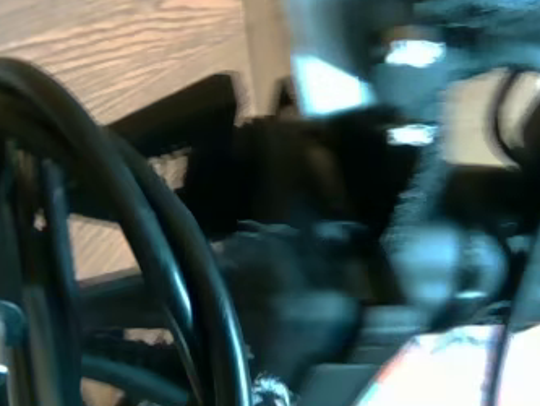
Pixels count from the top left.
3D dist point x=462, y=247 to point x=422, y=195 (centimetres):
3.0
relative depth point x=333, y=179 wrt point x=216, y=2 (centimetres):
-59.3
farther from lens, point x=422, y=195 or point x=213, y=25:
point x=213, y=25
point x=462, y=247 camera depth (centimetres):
16.0
